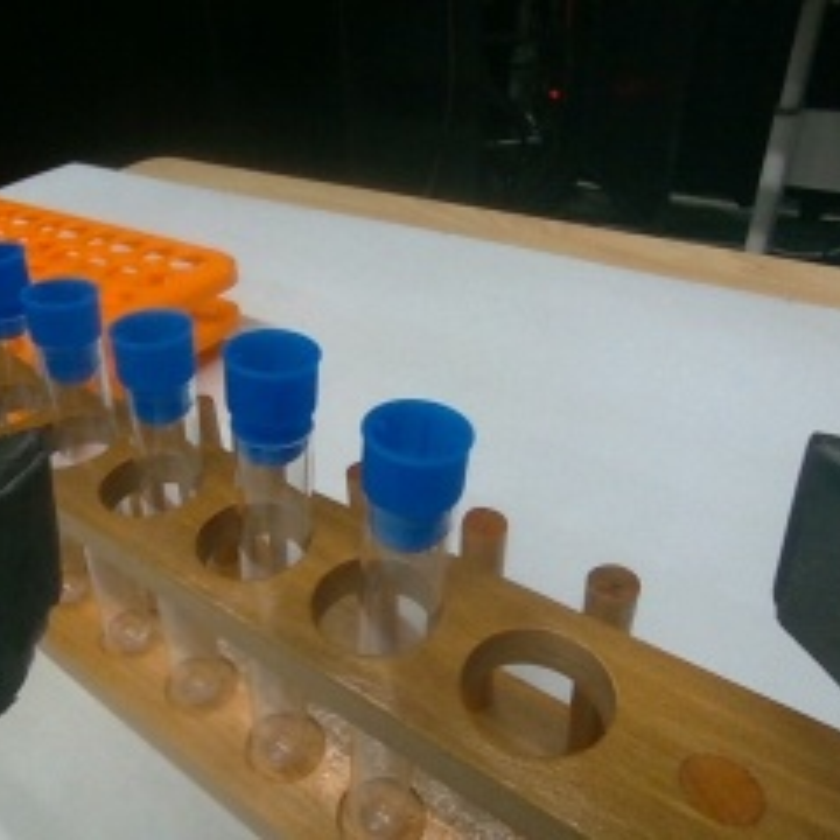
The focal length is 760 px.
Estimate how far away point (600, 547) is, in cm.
25.5
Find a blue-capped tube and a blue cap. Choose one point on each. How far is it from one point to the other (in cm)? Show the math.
Blue-capped tube: at (271, 358), depth: about 13.0 cm
Blue cap: at (414, 428), depth: about 11.8 cm
Difference across the image: about 2.6 cm
Depth difference = 13.0 - 11.8 = 1.2 cm
Straight-line distance = sqrt(difference across the image^2 + depth difference^2) = sqrt(2.6^2 + 1.2^2) = 2.9 cm
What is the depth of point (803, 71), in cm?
140.1
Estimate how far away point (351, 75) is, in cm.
160.5
